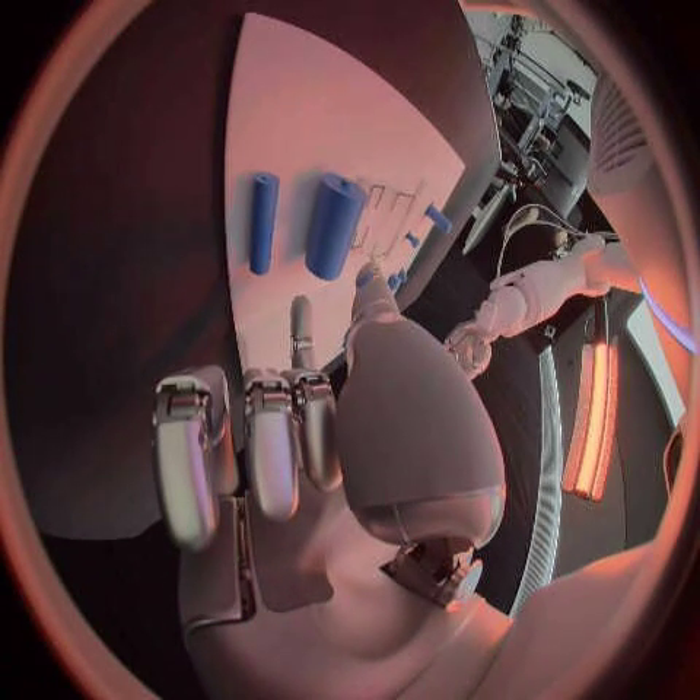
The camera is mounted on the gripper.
[request] Pick the farther one: the thick cylinder at pixel (334, 226) or the thin cylinder at pixel (261, 220).
[reply] thick cylinder
[request] Point (279, 220) closer than 6 cm to the lens? Reply YES or NO.
[reply] NO
[request] Find the distance between the thick cylinder at pixel (334, 226) and the thin cylinder at pixel (261, 220). Answer in cm. Leave out the unit.
[reply] 4.9
[request] Between point (225, 220) and point (320, 295), which is nearer the lens?
[reply] point (225, 220)
[request] Depth to point (339, 305), please. Answer in cm. Leave out the unit.
[reply] 27.6
[request] How do point (401, 194) and point (343, 148) compare, which is closer to the camera?
[reply] point (343, 148)
[request] What's the depth of point (343, 286) in this frame? Answer in cm. Leave out the unit.
[reply] 24.6
[request] How far is point (343, 148) from point (225, 220)? Answer in cm. Leave out the unit.
[reply] 8.9
